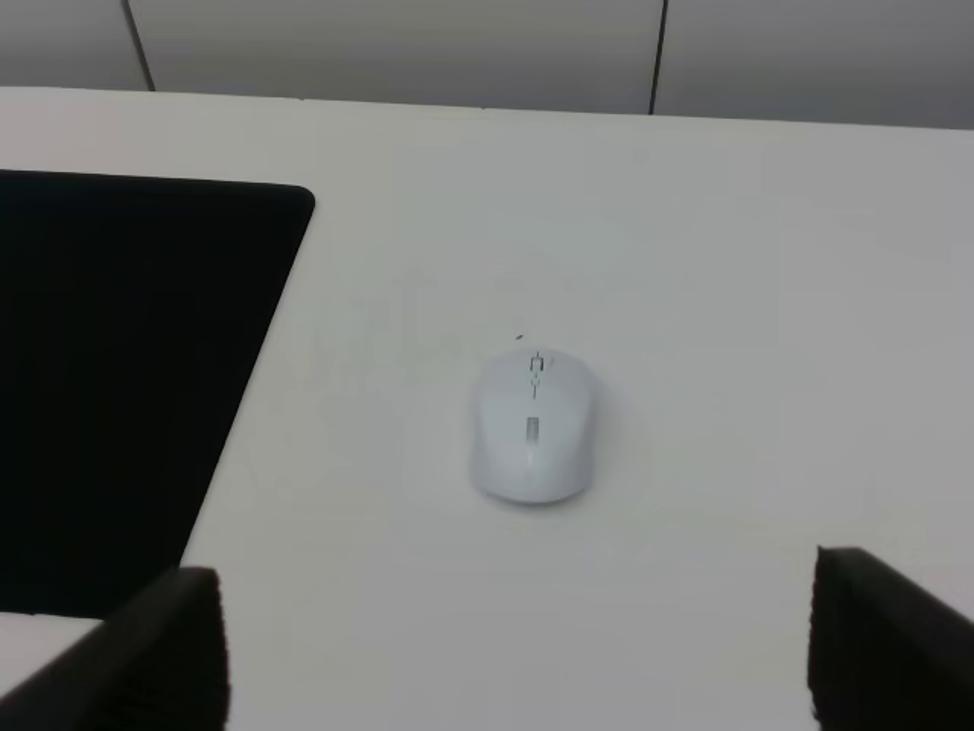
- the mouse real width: 2.3 in
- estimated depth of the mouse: 17.9 in
